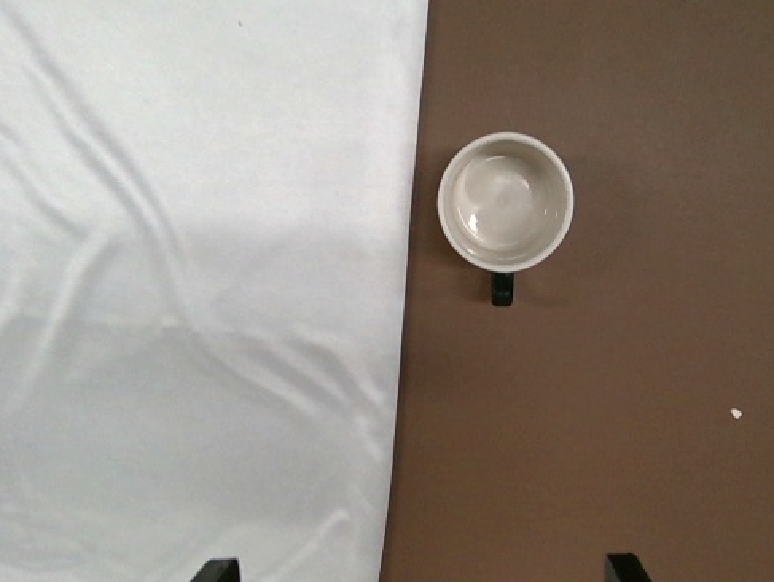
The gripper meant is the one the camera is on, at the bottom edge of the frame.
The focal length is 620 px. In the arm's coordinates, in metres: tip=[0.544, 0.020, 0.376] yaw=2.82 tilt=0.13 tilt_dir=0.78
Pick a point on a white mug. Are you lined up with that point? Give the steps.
White mug: at (505, 198)
Going straight down, the gripper lands at: (473, 309)
Offset right in the picture ≈ 0.028 m
Offset up in the picture ≈ 0.094 m
Picture right, in the arm's axes = (cos(yaw), sin(yaw)) = (cos(2.82), sin(2.82)) = (-0.949, 0.316)
Picture up, in the arm's axes = (-sin(yaw), cos(yaw)) = (-0.316, -0.949)
Move = offset right · picture right + offset up · picture up = 0.028 · (-0.949, 0.316) + 0.094 · (-0.316, -0.949) = (-0.056, -0.080) m
New position = tip + move = (0.544, 0.020) + (-0.056, -0.080) = (0.488, -0.060) m
Distance to move = √((-0.056)² + (-0.080)²) = 0.098 m
Lined up (within 0.02 m)? 0.098 ≥ 0.02, so no
